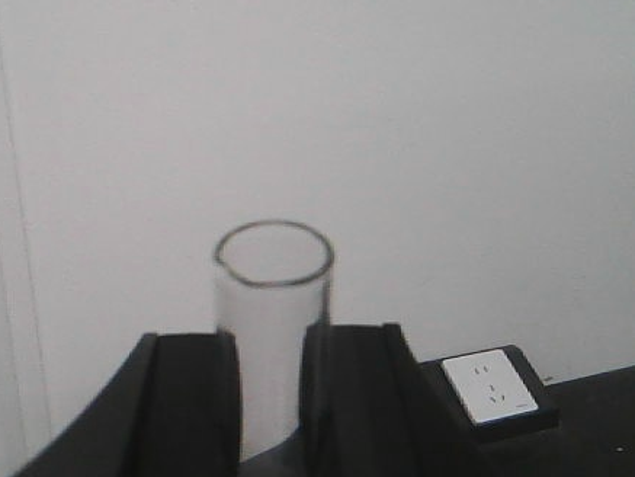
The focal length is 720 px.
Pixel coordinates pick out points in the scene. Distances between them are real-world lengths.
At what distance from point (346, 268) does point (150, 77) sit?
30.7 cm

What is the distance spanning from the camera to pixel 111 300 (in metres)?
0.731

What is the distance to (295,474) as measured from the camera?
0.347ft

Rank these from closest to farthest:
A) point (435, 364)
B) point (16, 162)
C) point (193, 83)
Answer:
point (16, 162), point (193, 83), point (435, 364)

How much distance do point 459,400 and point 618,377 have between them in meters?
0.273

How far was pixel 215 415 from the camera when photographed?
0.096 metres

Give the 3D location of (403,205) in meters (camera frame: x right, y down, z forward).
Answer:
(0.098, -0.038, 0.836)

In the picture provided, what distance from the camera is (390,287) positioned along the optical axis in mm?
857

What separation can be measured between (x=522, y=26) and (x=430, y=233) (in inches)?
10.20

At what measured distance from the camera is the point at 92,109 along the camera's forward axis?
677 mm

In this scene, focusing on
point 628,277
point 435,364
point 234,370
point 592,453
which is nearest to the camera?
point 234,370

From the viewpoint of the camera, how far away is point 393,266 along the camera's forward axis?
851 mm

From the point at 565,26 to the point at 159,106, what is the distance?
1.604 ft

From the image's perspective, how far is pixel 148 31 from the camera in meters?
0.680

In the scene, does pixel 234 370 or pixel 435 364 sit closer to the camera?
pixel 234 370

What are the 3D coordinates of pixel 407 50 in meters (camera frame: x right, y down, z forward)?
(0.099, -0.207, 0.789)

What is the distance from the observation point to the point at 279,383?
10.8cm

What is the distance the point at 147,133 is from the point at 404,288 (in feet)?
1.170

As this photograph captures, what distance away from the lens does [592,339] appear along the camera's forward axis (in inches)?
39.10

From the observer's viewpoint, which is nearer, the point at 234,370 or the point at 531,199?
the point at 234,370

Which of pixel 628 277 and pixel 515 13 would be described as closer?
pixel 515 13

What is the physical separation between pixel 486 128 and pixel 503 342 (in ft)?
0.908

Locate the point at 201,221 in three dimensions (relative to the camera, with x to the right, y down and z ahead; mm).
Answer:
(-122, -17, 747)
